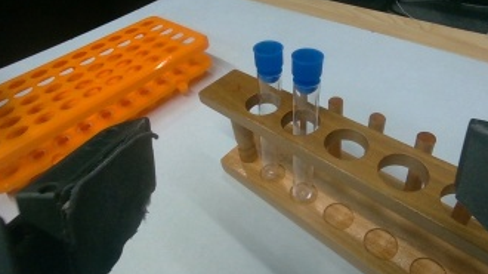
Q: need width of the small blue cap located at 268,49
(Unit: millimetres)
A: About 14mm.
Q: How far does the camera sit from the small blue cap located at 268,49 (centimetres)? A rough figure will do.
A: About 17cm.
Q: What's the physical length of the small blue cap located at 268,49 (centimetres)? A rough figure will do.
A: About 2cm.
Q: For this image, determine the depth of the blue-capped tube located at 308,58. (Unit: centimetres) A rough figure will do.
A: About 16cm.
